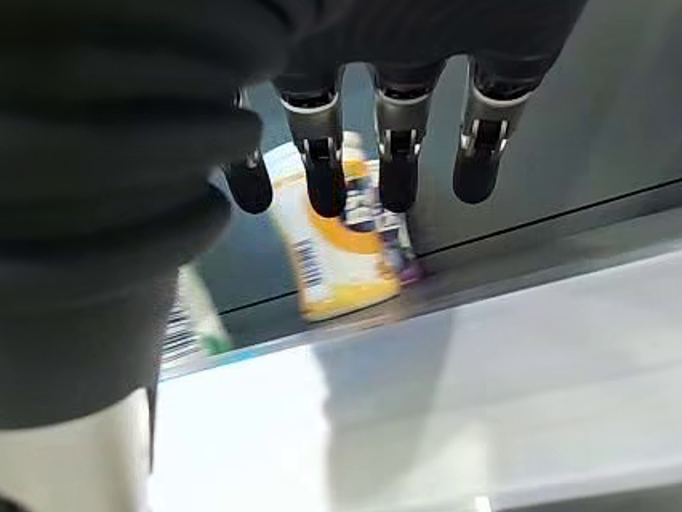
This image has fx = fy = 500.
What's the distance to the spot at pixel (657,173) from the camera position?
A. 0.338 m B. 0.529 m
A
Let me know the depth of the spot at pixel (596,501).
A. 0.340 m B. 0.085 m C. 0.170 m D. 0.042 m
B
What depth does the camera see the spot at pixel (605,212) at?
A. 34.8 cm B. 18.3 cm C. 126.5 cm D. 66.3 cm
A
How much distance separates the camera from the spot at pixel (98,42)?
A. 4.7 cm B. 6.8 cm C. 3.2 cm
A
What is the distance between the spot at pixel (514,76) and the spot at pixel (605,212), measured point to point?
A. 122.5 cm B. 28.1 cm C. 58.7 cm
B
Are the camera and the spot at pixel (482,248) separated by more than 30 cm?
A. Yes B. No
A
